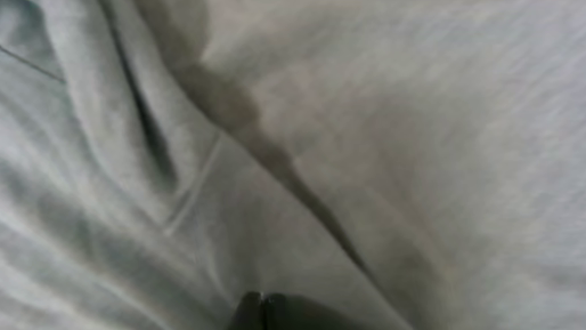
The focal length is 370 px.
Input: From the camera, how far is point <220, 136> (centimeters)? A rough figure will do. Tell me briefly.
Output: Maybe 11 centimeters.
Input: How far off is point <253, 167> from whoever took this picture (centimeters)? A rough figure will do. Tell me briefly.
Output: It's roughly 11 centimeters from the lens.
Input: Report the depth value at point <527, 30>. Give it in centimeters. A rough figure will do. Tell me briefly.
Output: About 12 centimeters from the camera.
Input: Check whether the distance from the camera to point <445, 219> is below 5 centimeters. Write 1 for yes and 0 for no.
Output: 0
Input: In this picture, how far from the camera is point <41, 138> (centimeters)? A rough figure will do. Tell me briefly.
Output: Close to 11 centimeters.
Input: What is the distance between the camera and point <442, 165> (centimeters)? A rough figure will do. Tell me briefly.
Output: 11 centimeters from the camera.
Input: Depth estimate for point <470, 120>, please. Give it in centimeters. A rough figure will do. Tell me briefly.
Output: Roughly 11 centimeters from the viewpoint.
